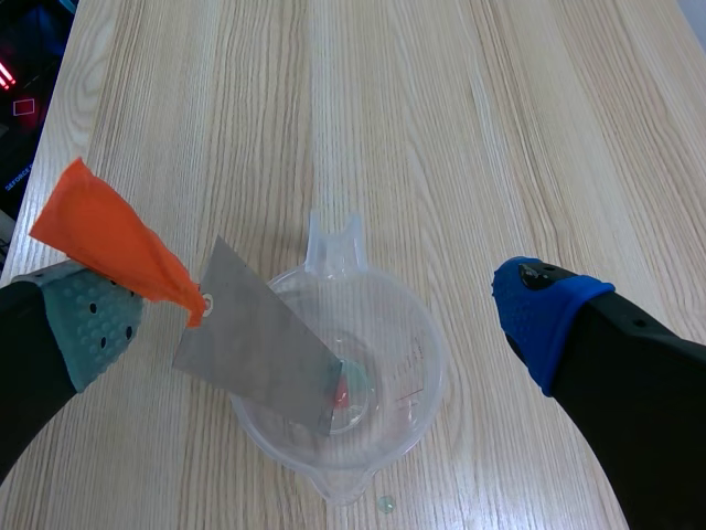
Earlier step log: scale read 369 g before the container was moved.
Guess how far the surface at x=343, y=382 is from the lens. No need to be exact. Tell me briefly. I'd say 27 centimeters.
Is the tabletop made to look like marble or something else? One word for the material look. Wood
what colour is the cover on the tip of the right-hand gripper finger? Bright blue
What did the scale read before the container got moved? 369 g
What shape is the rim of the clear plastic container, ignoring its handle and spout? The rim is round.
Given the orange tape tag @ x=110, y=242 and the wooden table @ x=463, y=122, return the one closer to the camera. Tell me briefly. Should be the orange tape tag.
